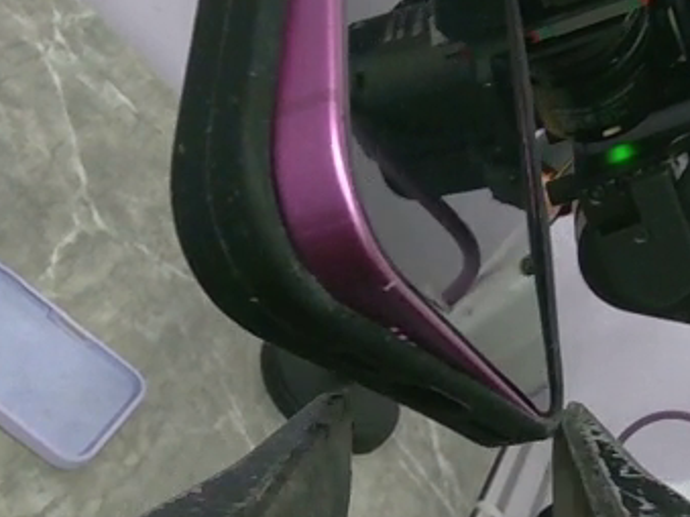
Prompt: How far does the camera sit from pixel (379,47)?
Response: 25.8 cm

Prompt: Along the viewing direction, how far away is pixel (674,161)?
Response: 29.8 cm

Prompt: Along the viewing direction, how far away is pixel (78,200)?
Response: 60.4 cm

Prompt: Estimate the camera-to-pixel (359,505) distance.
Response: 56.8 cm

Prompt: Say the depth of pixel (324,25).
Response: 8.9 cm

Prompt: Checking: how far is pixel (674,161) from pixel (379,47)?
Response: 11.6 cm

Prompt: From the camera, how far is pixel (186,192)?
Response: 8.7 cm

